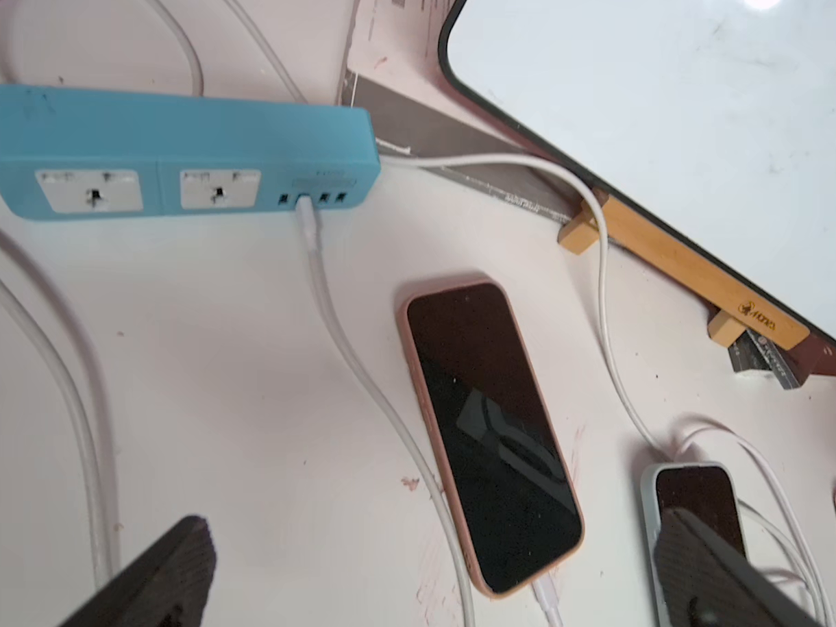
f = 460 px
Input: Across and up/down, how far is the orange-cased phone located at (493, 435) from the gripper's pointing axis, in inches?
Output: right: 1.3 in; down: 4.0 in
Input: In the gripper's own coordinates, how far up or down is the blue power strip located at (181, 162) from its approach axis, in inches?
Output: up: 1.5 in
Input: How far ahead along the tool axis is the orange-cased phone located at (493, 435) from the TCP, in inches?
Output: roughly 5.0 in
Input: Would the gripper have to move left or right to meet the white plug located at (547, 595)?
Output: right
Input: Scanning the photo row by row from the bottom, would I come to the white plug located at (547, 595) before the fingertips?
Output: yes
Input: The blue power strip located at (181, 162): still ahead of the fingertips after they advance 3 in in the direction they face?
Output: yes
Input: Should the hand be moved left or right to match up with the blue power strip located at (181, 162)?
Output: left
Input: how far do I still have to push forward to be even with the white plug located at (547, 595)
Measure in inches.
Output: roughly 3.2 in
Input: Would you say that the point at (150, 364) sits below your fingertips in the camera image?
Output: no
